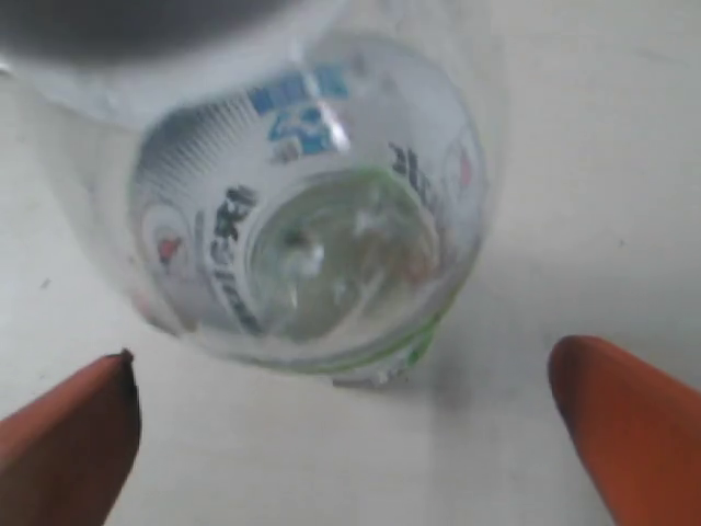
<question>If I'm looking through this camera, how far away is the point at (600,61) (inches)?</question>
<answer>approximately 10.3 in</answer>
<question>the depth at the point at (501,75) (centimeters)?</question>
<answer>approximately 26.6 cm</answer>
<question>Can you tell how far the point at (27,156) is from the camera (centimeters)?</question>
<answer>approximately 27.7 cm</answer>
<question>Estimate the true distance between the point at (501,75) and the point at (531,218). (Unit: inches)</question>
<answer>approximately 2.9 in</answer>
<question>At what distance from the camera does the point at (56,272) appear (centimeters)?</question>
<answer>approximately 25.7 cm</answer>
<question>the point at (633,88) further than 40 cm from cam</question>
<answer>nope</answer>
